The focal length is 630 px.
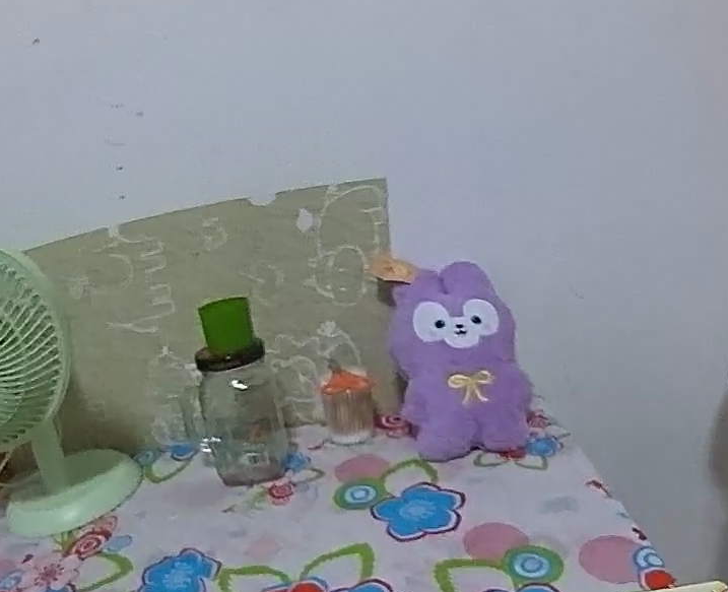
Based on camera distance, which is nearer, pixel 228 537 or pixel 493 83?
pixel 228 537

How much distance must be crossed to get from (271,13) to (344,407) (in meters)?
0.462

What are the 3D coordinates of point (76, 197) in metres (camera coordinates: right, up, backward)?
(-0.340, 0.136, -0.696)

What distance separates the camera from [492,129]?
0.708 metres

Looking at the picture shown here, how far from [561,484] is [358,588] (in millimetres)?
222

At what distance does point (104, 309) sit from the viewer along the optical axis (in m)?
0.725

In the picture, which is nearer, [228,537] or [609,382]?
[228,537]

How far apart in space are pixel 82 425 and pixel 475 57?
660mm

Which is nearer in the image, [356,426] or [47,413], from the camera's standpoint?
[47,413]

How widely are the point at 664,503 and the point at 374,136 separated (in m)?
0.654

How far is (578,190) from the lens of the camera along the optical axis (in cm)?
72.5

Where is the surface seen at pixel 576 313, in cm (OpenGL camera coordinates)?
(26.3, -1.4, -75.4)

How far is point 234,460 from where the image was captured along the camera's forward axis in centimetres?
61.6

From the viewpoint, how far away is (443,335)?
64.5 centimetres

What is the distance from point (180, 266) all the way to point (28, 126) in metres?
0.270

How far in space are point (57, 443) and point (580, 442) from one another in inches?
25.93

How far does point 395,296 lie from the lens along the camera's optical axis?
27.90 inches

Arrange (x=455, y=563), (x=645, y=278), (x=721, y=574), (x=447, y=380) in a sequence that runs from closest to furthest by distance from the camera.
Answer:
(x=455, y=563) → (x=447, y=380) → (x=645, y=278) → (x=721, y=574)

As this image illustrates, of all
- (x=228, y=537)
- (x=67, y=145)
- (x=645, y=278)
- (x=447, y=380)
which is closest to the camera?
(x=228, y=537)

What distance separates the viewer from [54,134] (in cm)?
67.7

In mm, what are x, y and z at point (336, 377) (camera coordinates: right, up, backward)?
(-29, -87, -668)

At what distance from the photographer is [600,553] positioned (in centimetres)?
42.9

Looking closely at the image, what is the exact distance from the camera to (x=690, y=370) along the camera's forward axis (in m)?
0.776
